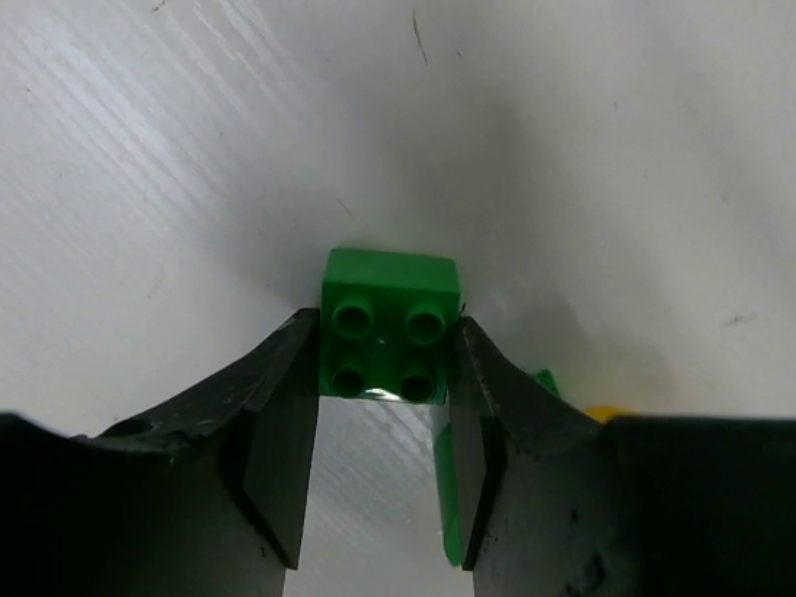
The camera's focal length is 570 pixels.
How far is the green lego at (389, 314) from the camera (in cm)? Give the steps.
Actual size ~ 3.7 cm
Edge pixels: (381, 400), (395, 252)
Size in the image = sqrt((395 - 381)**2 + (400 - 252)**2) = 149 px
Depth = focal length * actual size / size in the image = 570 * 3.7 / 149 = 14.2 cm
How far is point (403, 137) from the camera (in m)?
0.138
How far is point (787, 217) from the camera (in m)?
0.150
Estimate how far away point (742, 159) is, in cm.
14.3
